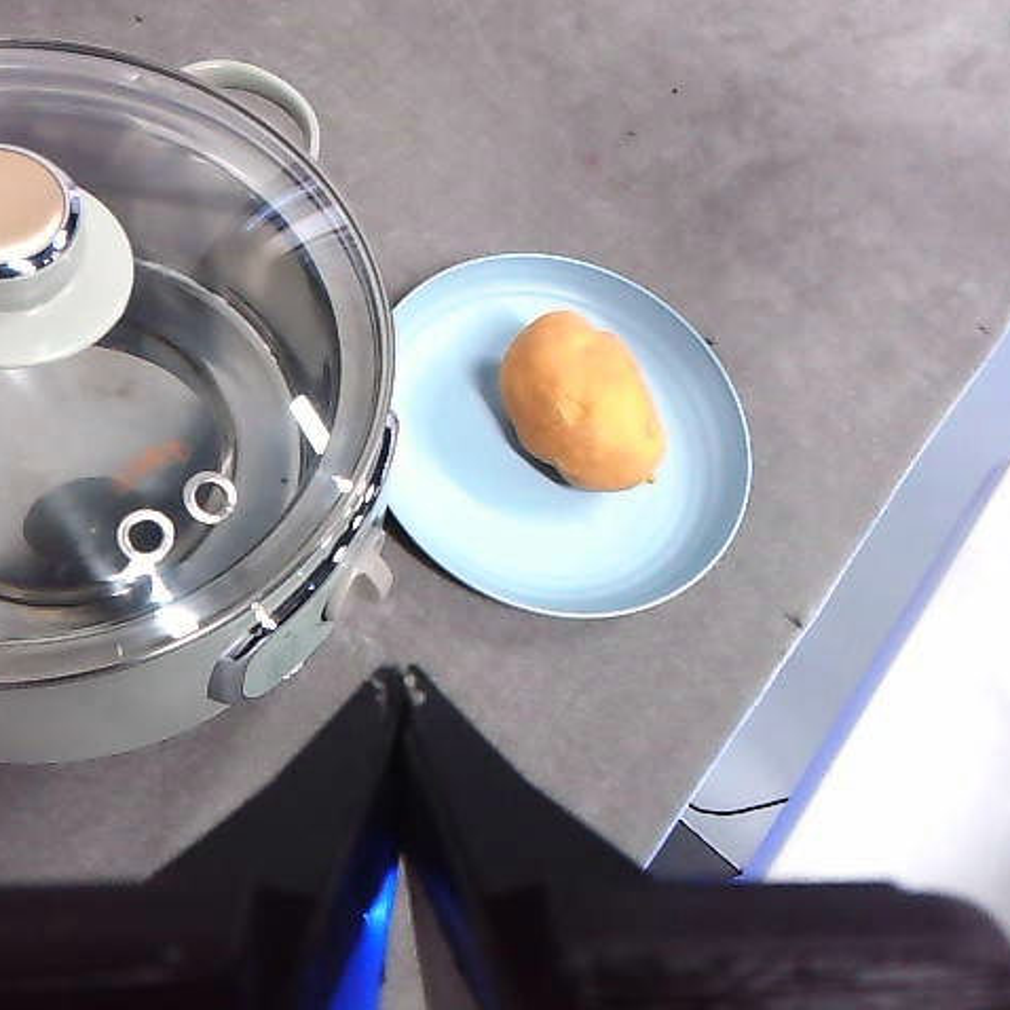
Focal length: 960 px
(1) If things can only be pushed leftward in the camera's view, which of the lid or the oval orange-brown potato should be pushed to widen the gap between them? Return JSON.
Solution: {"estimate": "the lid"}
(2) Would it be wrong to say the lid is in the left half of the picture? Return JSON.
Solution: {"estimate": "no"}
(3) If the lid were picked up and set down right beside the oval orange-brown potato, would it have moved mostly toward the camera or away from the camera? Return JSON.
Solution: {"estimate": "away from the camera"}
